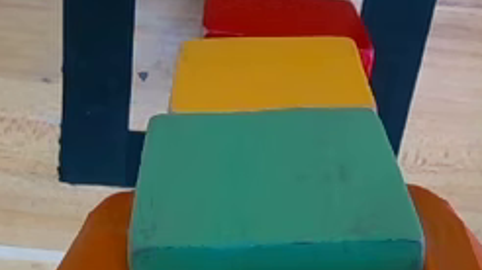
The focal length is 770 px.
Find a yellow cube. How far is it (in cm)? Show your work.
Location: (243, 73)
Opposite edges: (175, 75), (363, 75)
Size in pixels = 363 - 175 = 188 px
Real size ~ 3.7 cm
Depth = focal length * real size / size in pixels = 770 * 3.7 / 188 = 15.2 cm
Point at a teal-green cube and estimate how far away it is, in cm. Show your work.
Location: (279, 235)
Opposite edges: (130, 267), (421, 259)
Size in pixels = sqrt((421 - 130)**2 + (267 - 259)**2) = 291 px
Real size ~ 4.1 cm
Depth = focal length * real size / size in pixels = 770 * 4.1 / 291 = 10.8 cm
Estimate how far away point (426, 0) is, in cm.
21.1
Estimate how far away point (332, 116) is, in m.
0.132
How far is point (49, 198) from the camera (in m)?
0.244
